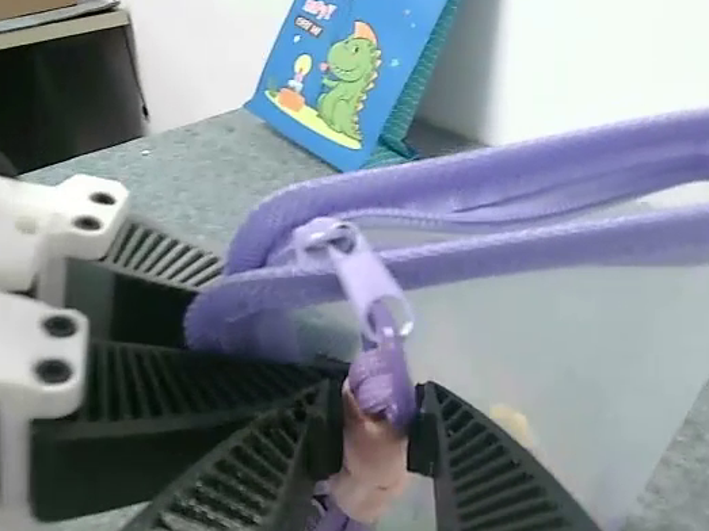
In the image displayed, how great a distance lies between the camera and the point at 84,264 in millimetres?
132

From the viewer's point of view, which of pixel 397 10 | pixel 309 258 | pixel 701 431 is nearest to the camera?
pixel 309 258

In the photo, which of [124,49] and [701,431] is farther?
[124,49]

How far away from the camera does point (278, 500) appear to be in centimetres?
8.8

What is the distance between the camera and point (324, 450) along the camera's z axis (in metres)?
0.113

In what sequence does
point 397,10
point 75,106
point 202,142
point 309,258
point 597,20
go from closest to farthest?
point 309,258
point 597,20
point 397,10
point 202,142
point 75,106

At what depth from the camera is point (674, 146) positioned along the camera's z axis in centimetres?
12.6

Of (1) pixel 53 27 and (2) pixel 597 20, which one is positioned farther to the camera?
(1) pixel 53 27

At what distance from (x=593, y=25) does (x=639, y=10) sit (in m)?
0.040

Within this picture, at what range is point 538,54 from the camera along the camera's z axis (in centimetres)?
53.8

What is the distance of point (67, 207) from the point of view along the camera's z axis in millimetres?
134

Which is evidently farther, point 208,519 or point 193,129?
point 193,129

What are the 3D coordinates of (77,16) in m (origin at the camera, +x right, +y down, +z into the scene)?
(-0.510, -0.460, 1.180)

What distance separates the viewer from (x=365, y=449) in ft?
0.447

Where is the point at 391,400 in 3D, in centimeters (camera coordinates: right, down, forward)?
(0.8, 2.9, 13.0)

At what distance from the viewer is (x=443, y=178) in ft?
0.393

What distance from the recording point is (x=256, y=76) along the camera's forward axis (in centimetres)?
92.6

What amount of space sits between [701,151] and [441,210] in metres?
0.058

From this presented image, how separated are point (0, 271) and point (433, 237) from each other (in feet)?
0.264

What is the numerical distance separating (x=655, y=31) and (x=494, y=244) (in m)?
0.436

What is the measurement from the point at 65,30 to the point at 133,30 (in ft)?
0.383

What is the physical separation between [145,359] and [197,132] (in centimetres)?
60.5

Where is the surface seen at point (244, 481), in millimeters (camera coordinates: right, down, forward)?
(-16, 32, 91)
